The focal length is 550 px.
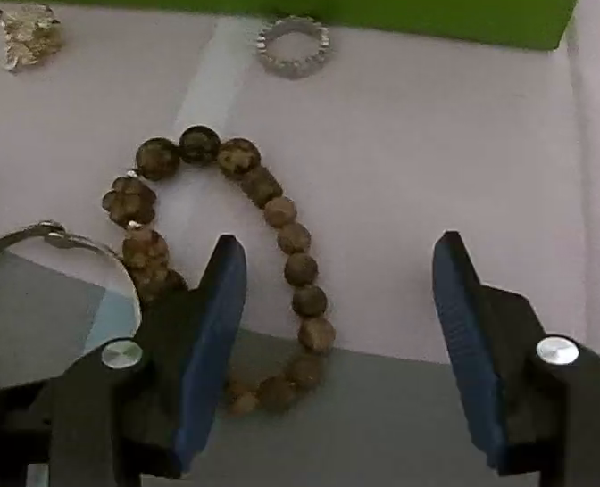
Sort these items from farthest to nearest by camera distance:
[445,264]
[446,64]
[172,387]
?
[446,64] > [445,264] > [172,387]

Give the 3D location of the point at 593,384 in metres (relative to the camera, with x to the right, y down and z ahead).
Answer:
(0.042, 0.023, 0.072)

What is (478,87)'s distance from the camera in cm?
15.2

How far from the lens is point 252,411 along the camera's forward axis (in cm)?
12.4

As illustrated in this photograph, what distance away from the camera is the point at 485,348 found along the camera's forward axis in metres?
0.085

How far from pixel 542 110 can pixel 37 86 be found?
16.1 centimetres

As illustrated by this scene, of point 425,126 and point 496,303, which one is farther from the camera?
point 425,126

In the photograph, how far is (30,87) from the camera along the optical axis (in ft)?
0.533

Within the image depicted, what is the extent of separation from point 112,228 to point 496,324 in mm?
100

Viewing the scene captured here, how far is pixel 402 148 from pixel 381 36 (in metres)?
0.042

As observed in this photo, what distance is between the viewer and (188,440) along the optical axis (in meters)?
0.077

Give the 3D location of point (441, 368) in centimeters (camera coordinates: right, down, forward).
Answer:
(3.2, 3.0, 12.4)

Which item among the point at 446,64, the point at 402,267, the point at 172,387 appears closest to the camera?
the point at 172,387

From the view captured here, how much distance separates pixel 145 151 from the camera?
14.3 centimetres

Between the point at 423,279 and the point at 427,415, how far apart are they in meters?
0.034

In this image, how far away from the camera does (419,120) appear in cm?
15.0

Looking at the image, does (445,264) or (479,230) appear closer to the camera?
(445,264)

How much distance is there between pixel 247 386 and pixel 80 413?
58mm

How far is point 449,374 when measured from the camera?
0.124 metres

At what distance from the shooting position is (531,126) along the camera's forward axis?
14.6 centimetres

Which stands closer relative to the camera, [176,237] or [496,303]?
[496,303]

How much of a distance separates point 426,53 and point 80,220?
0.373ft

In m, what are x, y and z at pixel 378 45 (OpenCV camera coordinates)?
(0.024, -0.060, 0.160)
